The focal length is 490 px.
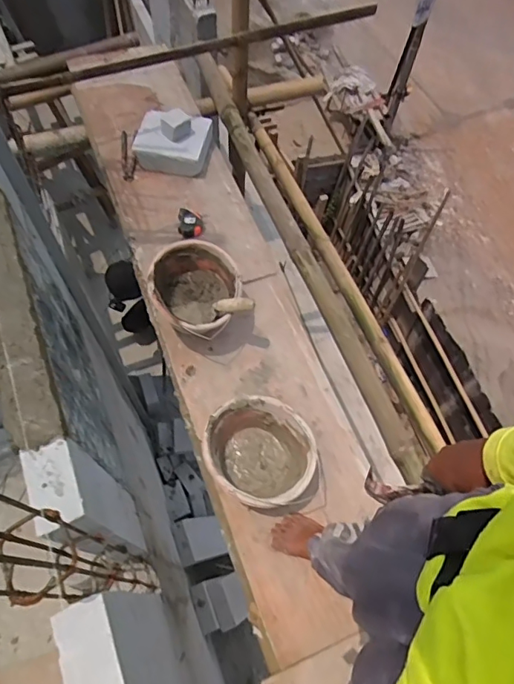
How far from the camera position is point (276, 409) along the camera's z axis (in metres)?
1.152

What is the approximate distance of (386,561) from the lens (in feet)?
1.439

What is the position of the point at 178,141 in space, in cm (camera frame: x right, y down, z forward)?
(-25.8, -66.2, 162.3)

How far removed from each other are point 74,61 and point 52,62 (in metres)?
0.097

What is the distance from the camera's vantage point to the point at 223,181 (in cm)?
167.0

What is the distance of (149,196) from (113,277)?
126.3 cm

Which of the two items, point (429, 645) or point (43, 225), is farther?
point (43, 225)

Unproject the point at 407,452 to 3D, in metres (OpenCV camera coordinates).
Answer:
(0.392, 0.288, 1.285)

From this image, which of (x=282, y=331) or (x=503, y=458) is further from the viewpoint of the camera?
(x=282, y=331)

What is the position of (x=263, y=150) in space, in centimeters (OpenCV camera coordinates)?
(2.5, -76.3, 196.0)

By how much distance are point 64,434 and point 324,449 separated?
67.1cm

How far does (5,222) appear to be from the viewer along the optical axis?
1.029m

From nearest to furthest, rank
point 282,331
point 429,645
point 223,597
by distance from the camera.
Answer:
point 429,645 < point 282,331 < point 223,597

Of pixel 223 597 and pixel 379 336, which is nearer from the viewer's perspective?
pixel 379 336

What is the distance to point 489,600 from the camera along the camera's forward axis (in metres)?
0.273

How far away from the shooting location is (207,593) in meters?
2.272

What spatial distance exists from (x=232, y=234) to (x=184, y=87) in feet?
2.697

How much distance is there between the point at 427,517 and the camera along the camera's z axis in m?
0.459

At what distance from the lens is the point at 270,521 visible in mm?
1183

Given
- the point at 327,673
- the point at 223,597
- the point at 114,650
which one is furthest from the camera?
the point at 223,597

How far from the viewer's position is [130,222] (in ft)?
5.081

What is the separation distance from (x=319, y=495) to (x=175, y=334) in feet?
1.864

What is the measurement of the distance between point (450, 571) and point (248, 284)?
1169 mm
